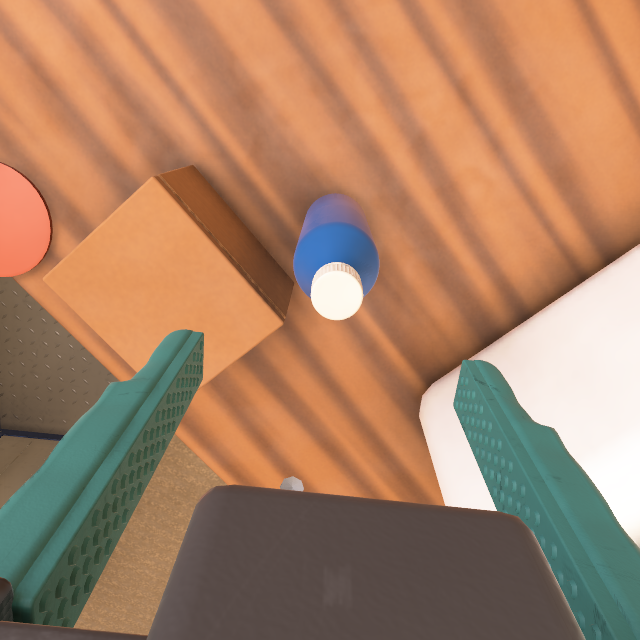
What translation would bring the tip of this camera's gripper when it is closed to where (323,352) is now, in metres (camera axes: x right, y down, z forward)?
(0.000, 0.014, 0.319)

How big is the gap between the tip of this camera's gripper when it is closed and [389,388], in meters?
0.34

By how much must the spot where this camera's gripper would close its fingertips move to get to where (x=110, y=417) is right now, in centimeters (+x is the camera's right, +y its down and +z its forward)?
(-4.9, 0.5, -5.5)

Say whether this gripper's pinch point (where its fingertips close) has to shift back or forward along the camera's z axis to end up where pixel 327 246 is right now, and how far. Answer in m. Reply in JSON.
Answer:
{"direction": "forward", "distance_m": 0.123}

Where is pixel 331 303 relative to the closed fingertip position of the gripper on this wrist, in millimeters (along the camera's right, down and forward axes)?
(2, -24, 91)

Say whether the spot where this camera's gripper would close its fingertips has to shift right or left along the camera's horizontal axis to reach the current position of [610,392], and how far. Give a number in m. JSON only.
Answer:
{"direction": "right", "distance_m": 0.173}

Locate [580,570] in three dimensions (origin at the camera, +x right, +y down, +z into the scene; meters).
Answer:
(0.043, 0.041, 0.087)

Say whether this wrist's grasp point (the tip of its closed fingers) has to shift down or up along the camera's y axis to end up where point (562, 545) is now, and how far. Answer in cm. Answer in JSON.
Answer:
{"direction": "down", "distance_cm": 2.4}

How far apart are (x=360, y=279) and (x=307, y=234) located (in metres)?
0.05

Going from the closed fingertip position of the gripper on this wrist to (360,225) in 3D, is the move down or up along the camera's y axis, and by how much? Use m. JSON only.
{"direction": "up", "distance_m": 0.073}

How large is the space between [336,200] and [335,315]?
0.515 feet

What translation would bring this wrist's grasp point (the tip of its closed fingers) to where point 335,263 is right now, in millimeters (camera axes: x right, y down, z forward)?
(4, -45, 101)

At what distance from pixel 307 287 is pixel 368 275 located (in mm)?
36

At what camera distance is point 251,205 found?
441mm

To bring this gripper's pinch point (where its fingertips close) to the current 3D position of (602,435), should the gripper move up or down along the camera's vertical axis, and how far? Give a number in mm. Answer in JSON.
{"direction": "down", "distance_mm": 50}

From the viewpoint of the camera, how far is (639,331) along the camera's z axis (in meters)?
0.34

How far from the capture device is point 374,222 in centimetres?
44.4

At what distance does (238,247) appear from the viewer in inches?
15.36

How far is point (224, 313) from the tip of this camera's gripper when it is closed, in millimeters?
211

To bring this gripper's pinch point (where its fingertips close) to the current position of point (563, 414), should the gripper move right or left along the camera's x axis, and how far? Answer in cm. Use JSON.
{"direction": "right", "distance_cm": 15.0}
